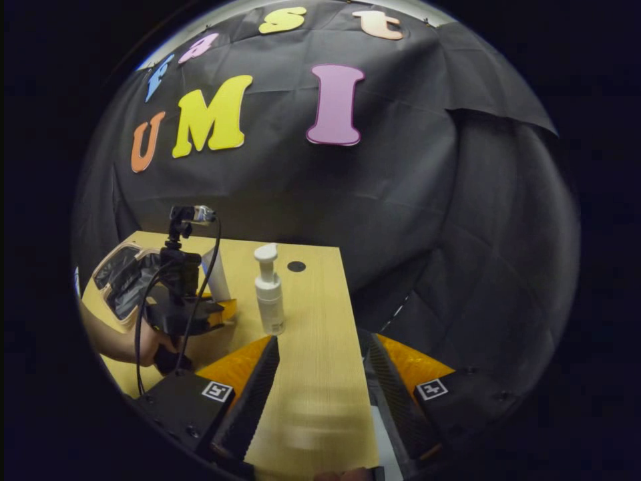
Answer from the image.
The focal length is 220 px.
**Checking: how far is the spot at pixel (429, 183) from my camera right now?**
734mm

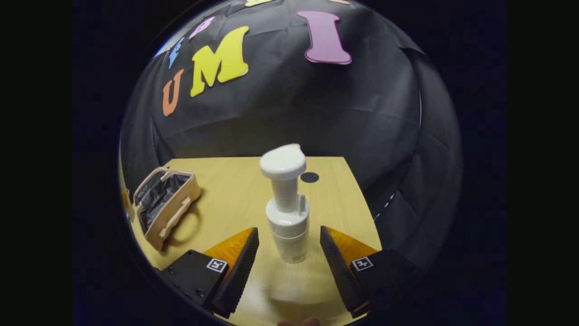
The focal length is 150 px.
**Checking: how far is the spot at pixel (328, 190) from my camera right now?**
415mm

